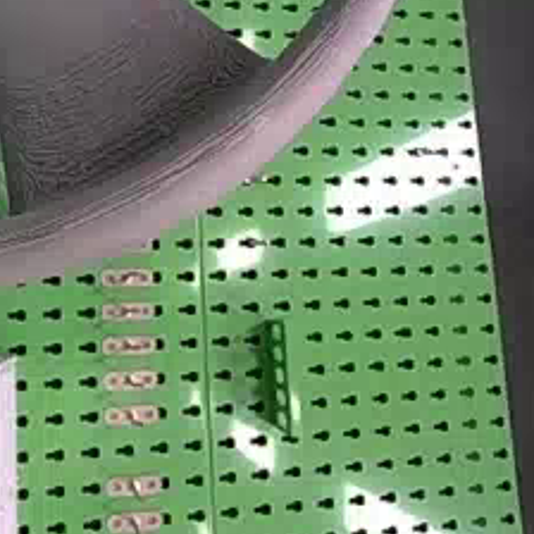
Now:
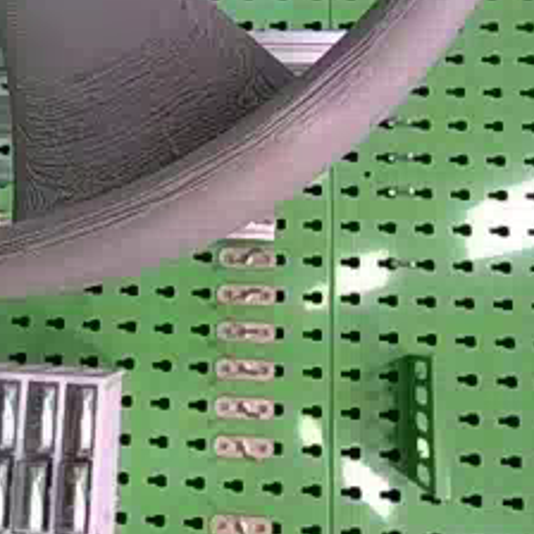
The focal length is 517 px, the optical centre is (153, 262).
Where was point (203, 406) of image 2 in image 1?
[93, 382]
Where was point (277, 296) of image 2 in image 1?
[154, 278]
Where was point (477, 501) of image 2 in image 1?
[325, 436]
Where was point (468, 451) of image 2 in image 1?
[317, 396]
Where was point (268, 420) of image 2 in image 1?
[152, 389]
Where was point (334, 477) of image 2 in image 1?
[212, 432]
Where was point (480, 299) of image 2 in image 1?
[321, 268]
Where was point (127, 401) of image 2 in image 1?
[22, 385]
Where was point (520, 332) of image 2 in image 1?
[353, 294]
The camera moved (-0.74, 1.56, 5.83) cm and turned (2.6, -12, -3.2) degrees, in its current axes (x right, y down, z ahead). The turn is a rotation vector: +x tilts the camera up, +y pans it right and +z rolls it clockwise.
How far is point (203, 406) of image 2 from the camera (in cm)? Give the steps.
Same point in image 1: (93, 382)
Lens distortion: small
Without the rotation = (93, 382) rotated by (-2.6, 12, 3.2) degrees = (194, 406)
Shift in x = 194 − 203 = -9 px, too small to triangulate
Estimated depth ≈ 70.0 cm
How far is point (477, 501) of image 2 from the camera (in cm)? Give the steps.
Same point in image 1: (325, 436)
Lens distortion: too large to triangulate
Estimated depth ≈ 65.1 cm
